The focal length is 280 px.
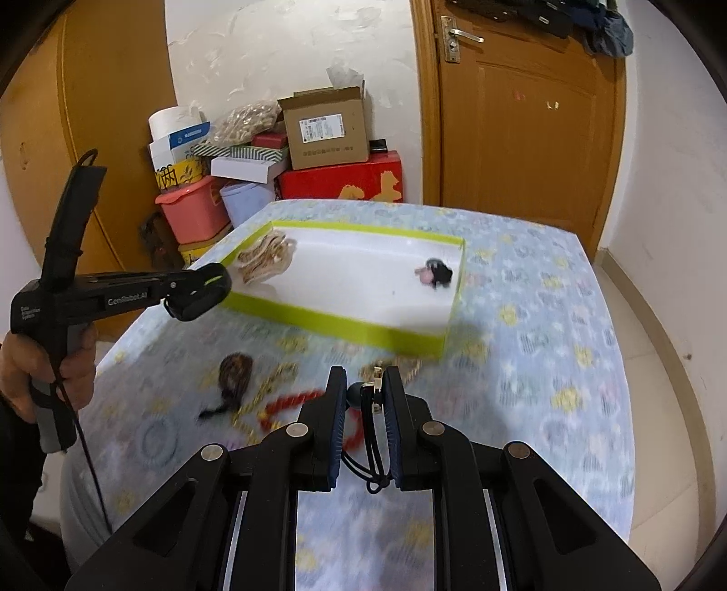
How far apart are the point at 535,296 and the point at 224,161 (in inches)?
33.96

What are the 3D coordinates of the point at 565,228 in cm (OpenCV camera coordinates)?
(91.2, -34.3, 97.1)

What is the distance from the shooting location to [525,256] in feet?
1.051

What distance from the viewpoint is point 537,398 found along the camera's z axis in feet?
0.601

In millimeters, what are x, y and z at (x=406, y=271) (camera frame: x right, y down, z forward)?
(52, -38, 315)

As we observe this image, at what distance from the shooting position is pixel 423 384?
211mm

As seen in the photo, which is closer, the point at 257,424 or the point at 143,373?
the point at 257,424

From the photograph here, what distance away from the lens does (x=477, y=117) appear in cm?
73.5

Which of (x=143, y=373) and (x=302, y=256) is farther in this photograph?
(x=302, y=256)

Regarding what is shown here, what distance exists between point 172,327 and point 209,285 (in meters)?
0.142

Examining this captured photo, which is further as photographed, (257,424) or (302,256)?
(302,256)

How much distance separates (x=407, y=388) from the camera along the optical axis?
211 mm

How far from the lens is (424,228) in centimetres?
39.1

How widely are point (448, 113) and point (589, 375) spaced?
0.902 meters

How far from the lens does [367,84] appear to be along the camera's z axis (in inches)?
28.70

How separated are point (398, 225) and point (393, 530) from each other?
0.377 metres

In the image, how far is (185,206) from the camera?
0.750 metres
